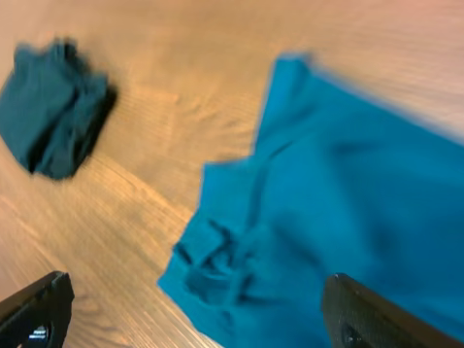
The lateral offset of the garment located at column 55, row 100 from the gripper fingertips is 201 millimetres left.
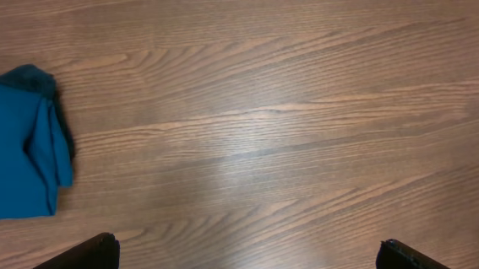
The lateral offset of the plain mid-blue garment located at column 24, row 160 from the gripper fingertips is 271 millimetres left.
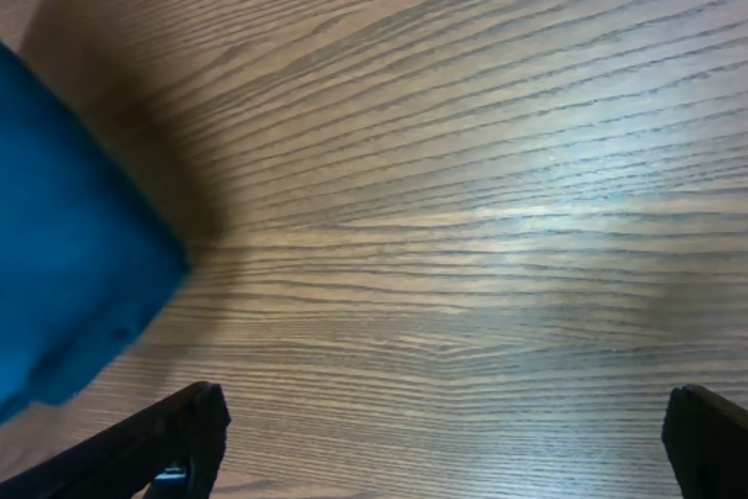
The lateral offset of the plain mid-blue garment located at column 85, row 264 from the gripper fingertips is 185 millimetres left.
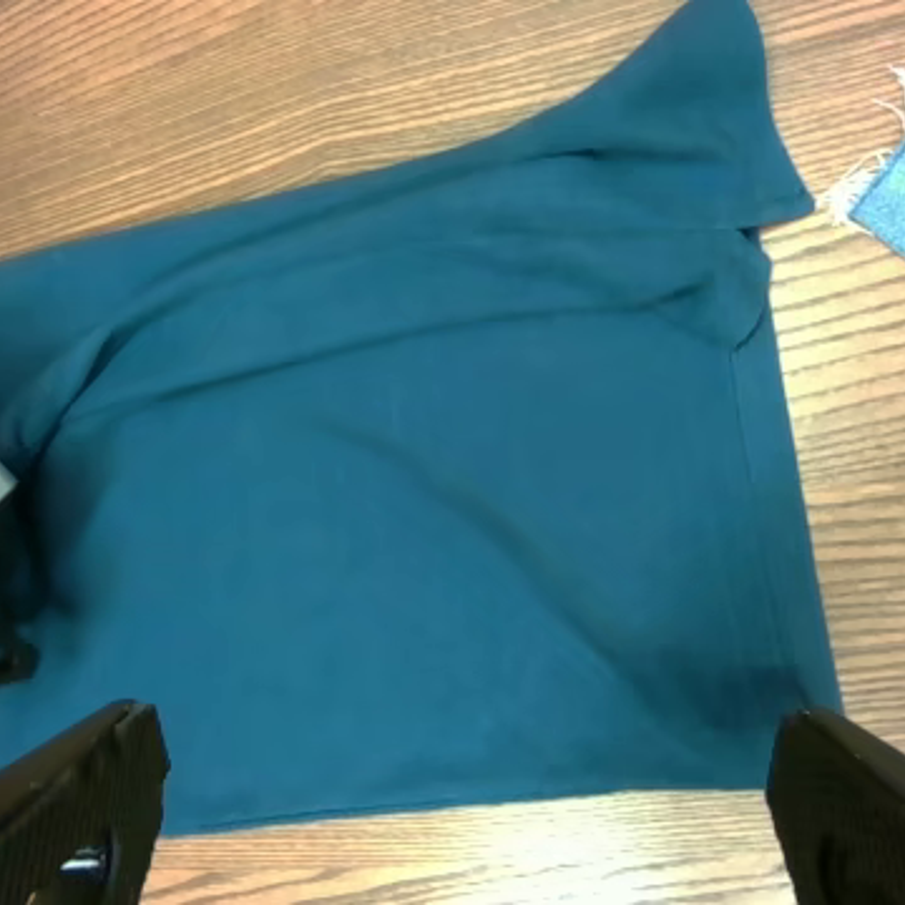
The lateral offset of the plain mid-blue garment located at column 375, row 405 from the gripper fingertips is 49 millimetres left.
